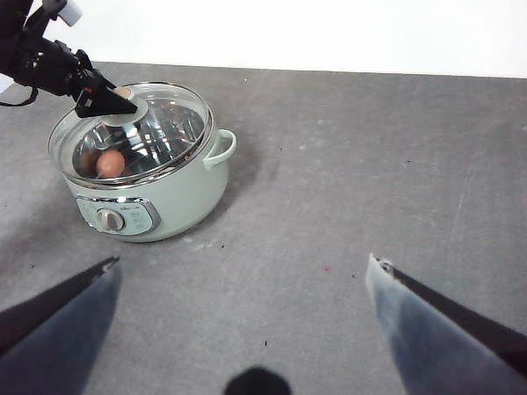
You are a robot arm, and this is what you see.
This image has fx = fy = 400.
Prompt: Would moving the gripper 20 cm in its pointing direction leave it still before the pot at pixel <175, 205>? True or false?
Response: True.

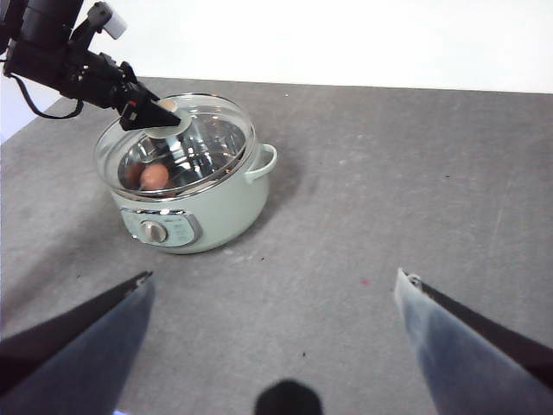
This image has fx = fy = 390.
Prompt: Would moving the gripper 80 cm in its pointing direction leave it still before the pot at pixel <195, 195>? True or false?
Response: False.

